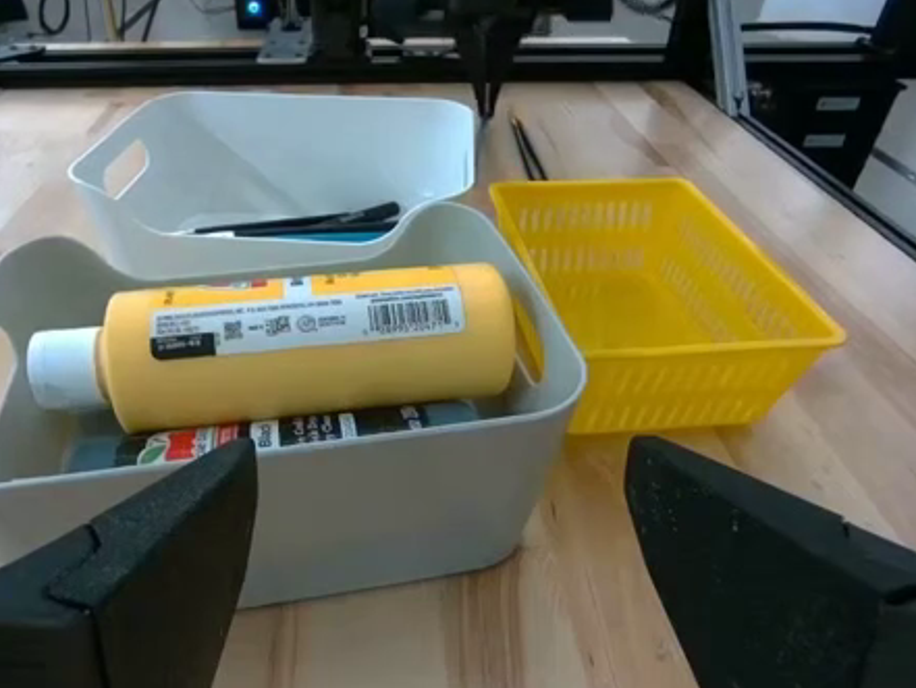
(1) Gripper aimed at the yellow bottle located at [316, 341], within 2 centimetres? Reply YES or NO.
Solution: NO
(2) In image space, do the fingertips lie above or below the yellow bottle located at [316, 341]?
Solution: The fingertips appear below the yellow bottle located at [316, 341] in the 2D image.
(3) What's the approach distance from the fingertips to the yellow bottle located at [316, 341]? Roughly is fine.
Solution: Close to 11 centimetres.
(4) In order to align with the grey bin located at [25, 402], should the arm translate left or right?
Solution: Should be left.
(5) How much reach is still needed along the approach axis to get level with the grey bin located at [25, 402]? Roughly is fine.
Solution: 12 centimetres along the approach axis.
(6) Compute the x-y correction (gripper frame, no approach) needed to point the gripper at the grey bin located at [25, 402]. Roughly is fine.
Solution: Move 14 centimetres to the left and 4 centimetres down.
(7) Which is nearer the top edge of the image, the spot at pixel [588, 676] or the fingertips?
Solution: The fingertips are closer to the top edge than the spot at pixel [588, 676].
